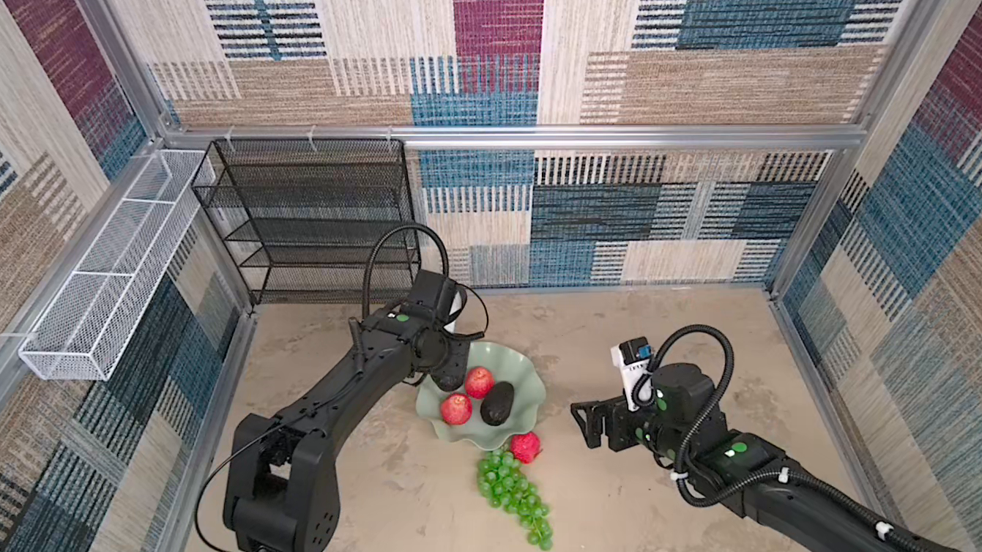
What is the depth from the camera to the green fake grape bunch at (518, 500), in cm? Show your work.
Actual size: about 17.6 cm
Opposite edges: (485, 455), (552, 545)
Size in the image = sqrt((552 - 485)^2 + (545 - 455)^2) = 112 px
Focal length: about 560 px
Distance = focal length * actual size / size in the image = 560 * 17.6 / 112 = 88.0 cm
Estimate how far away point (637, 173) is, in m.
1.065
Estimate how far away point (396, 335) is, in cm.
65.6
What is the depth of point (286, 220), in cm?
112.4
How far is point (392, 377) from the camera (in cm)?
64.7
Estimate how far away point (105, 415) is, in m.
0.822
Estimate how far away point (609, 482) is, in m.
0.943
